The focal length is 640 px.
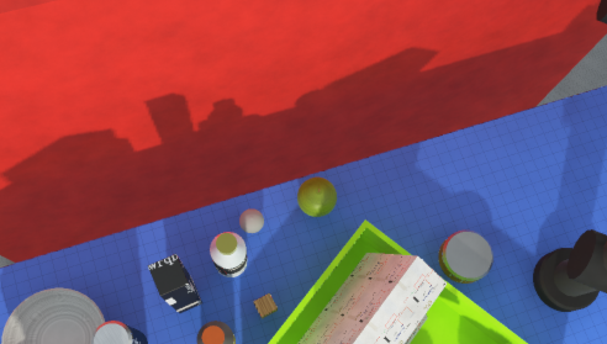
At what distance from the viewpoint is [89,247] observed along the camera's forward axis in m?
1.02

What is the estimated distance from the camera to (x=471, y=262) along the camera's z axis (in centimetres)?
101.1

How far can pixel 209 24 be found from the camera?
851 mm

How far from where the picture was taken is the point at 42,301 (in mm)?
958

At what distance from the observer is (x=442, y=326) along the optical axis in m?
1.01

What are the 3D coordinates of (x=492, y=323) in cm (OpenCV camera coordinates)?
(28.7, 23.0, 94.0)

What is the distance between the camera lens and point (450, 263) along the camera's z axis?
3.307ft

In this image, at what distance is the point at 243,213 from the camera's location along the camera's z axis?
1016 millimetres

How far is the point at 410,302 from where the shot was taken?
845 mm

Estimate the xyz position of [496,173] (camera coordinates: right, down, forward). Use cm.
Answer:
(33.7, 0.2, 110.2)

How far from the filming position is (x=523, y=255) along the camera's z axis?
1.06 m
